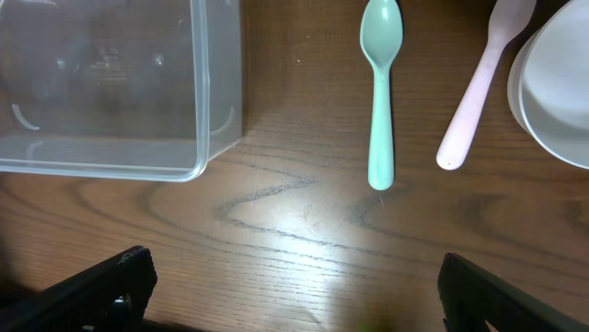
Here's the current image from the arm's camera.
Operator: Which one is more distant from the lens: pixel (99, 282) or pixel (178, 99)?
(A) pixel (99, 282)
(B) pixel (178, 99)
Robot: B
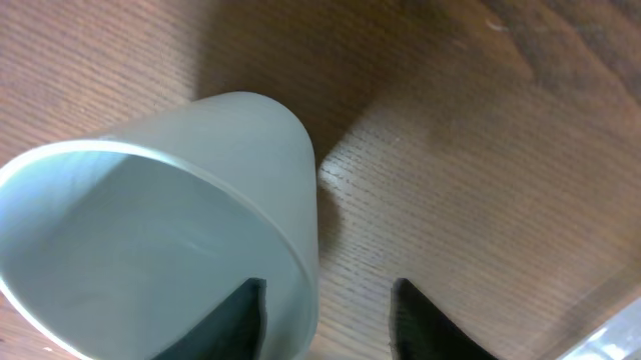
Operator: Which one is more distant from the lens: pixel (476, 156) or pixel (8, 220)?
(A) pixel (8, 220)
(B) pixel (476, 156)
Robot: B
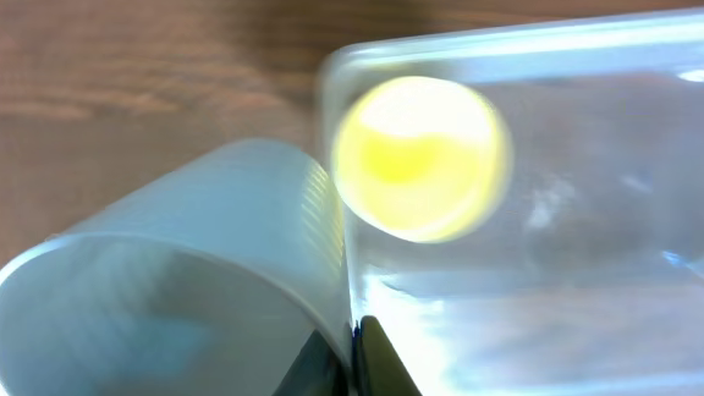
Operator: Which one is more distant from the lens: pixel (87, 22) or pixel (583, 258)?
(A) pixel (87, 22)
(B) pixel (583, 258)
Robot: B
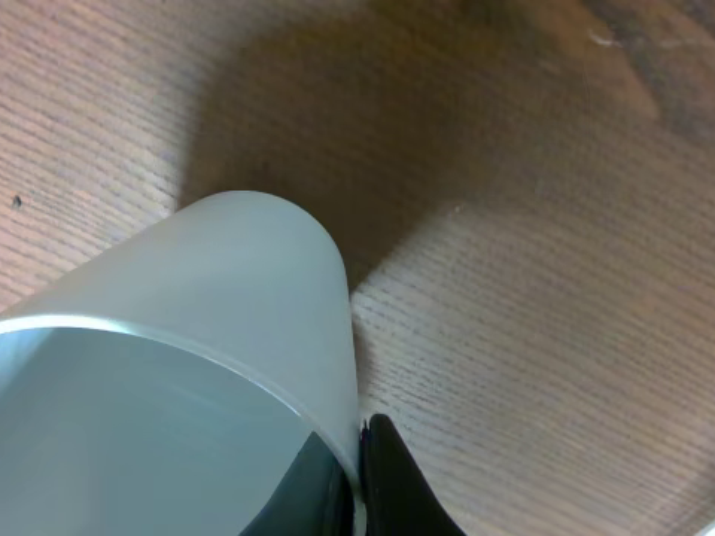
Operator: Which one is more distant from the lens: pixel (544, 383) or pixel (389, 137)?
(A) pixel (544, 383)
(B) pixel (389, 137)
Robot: A
